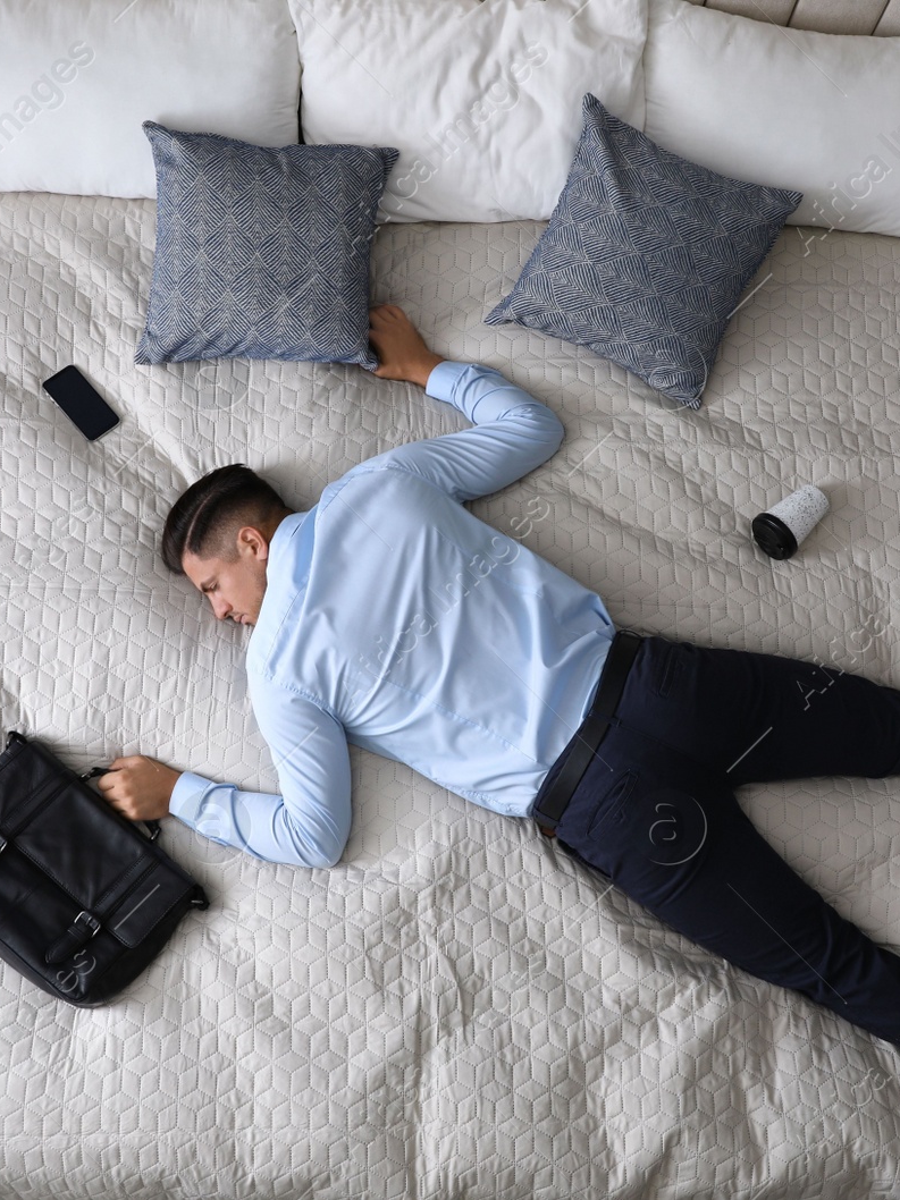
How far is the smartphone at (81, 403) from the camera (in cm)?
187.9
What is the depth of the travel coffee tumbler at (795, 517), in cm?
179.6
